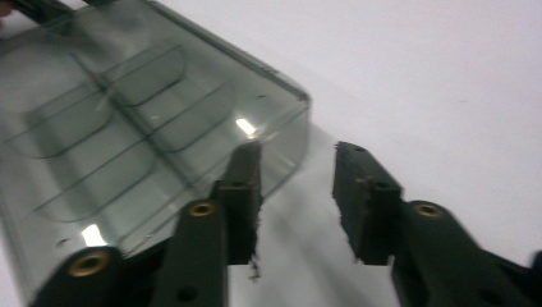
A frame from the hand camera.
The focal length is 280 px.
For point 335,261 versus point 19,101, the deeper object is point 19,101.
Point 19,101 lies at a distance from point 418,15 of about 34.0 cm.
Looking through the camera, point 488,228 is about 13.2 cm away.
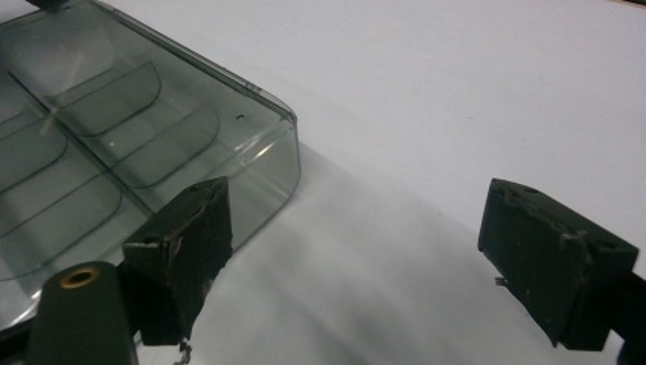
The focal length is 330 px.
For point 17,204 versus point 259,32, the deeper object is point 259,32.
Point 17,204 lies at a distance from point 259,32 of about 19.6 cm.
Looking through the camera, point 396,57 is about 24.1 cm away.
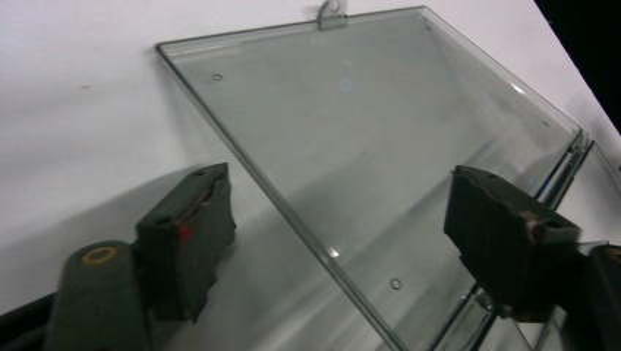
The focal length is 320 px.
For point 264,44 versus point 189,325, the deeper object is point 264,44.
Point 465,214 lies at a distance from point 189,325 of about 8.3 cm.
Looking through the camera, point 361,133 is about 14.5 cm away.
